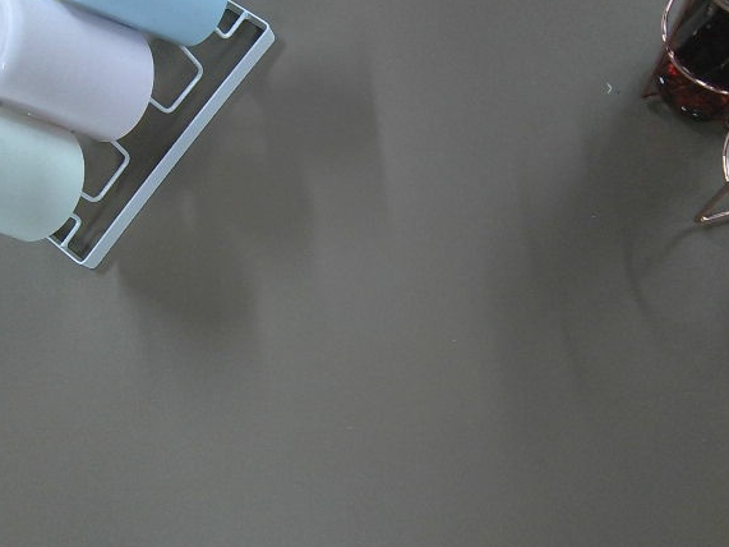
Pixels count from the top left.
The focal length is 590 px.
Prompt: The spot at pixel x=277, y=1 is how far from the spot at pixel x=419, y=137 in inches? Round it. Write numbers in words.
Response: Seven inches.

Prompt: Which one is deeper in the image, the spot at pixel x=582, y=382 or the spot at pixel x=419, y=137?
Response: The spot at pixel x=419, y=137.

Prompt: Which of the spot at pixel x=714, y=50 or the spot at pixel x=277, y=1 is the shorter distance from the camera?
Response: The spot at pixel x=714, y=50.

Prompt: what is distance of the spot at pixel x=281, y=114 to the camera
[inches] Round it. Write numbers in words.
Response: Seventeen inches.

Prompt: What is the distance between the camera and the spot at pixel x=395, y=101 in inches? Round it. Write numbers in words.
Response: Seventeen inches.

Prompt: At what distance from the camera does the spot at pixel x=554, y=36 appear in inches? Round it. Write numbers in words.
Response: Sixteen inches.

